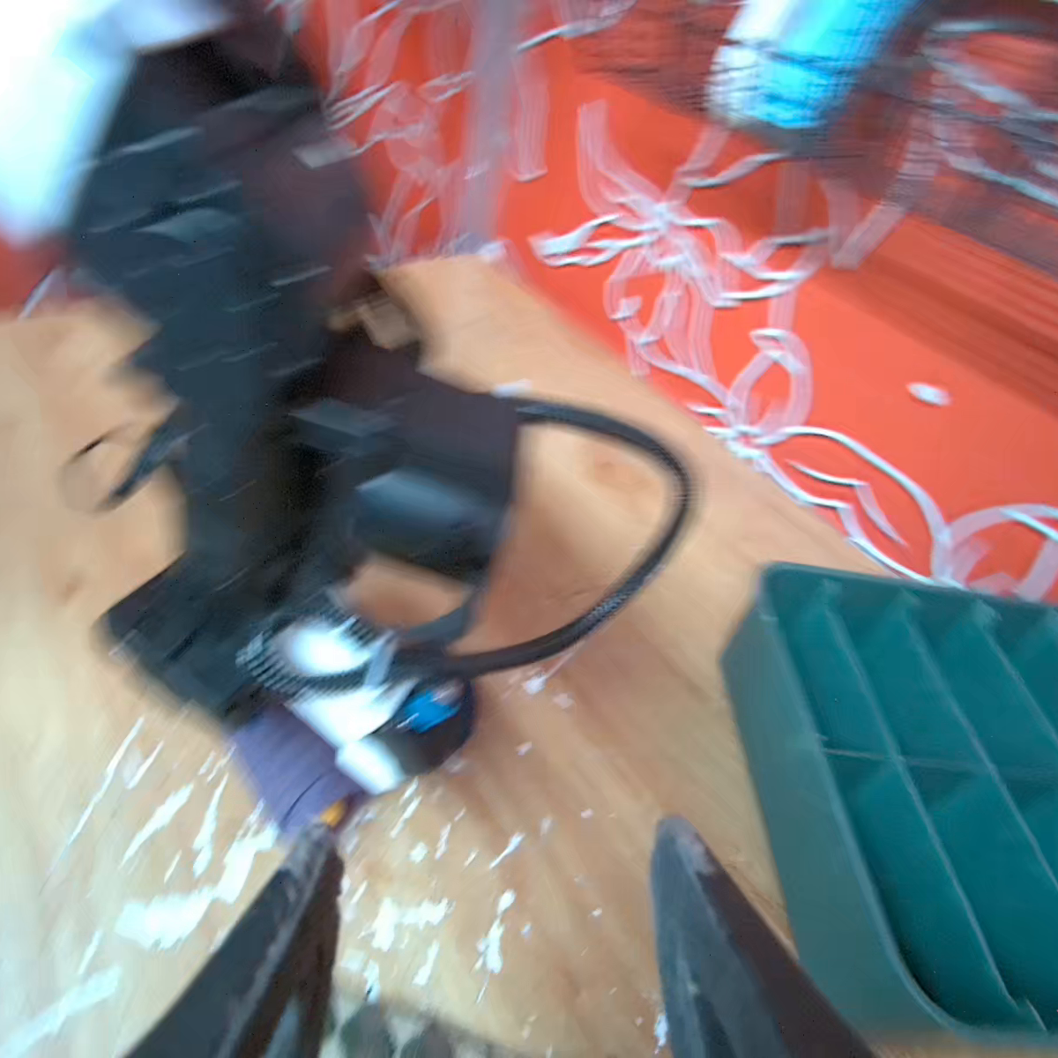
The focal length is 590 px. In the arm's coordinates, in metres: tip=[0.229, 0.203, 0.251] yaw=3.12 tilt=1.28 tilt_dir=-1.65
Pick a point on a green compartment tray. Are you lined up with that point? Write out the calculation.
Green compartment tray: at (1045, 778)
Where the gripper would land if lowered vertically: (400, 1056)
Error right in the image ≈ 0.356 m
Error up in the image ≈ 0.111 m
Image right, in the arm's axes = (cos(yaw), sin(yaw)) = (cos(3.12), sin(3.12)) = (-1.000, 0.022)
Image up, in the arm's axes = (-sin(yaw), cos(yaw)) = (-0.022, -1.000)
Move = error right × image right + error up × image up = 0.356 × (-1.000, 0.022) + 0.111 × (-0.022, -1.000) = (-0.358, -0.103) m
New position = tip + move = (0.229, 0.203) + (-0.358, -0.103) = (-0.129, 0.100) m
Length of the move = √((-0.358)² + (-0.103)²) = 0.373 m
Lined up (within 0.02 m)? 0.373 ≥ 0.02, so no
